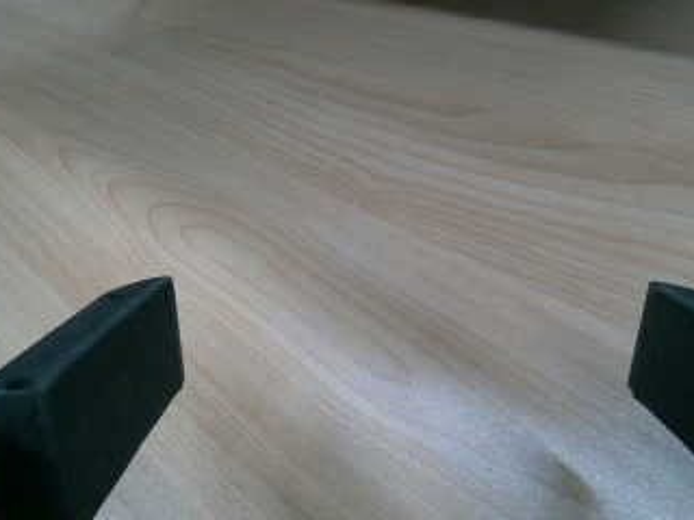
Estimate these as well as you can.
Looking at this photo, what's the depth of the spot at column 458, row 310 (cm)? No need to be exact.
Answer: Its depth is about 18cm.
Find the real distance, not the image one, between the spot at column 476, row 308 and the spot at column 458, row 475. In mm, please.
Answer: Somewhere around 63mm.
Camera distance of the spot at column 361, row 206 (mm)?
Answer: Maybe 229mm.
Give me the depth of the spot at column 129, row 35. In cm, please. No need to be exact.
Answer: 43cm, roughly.
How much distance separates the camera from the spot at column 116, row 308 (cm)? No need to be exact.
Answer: About 8cm.
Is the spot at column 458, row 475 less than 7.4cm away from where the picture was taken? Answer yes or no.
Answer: No.
